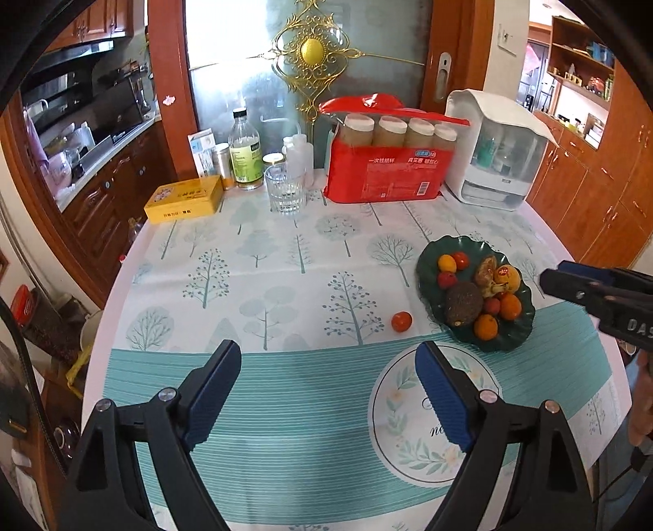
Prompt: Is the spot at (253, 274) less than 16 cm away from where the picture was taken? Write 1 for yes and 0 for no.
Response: 0

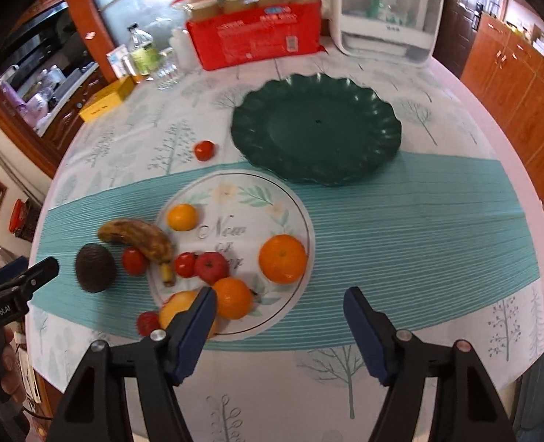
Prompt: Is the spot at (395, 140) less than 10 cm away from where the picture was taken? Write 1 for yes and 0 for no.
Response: 0

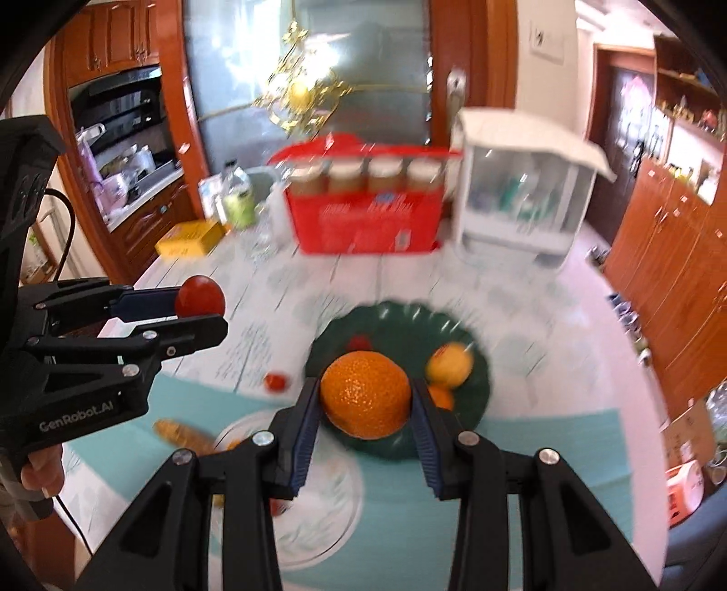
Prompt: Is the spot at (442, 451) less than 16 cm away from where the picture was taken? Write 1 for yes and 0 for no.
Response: 1

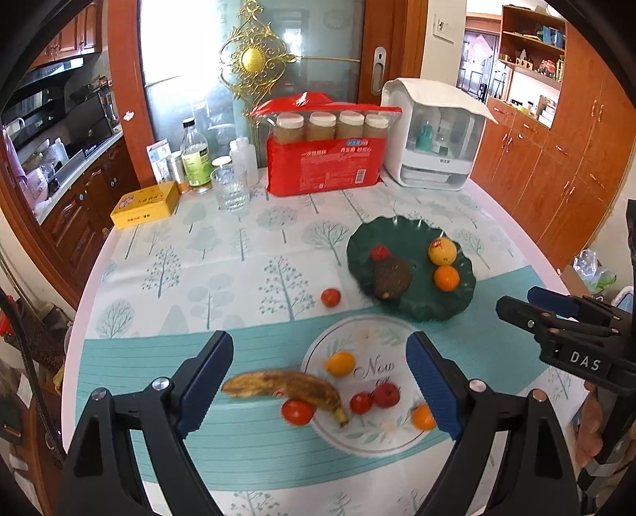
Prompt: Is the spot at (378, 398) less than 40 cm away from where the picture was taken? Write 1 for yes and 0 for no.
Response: 1

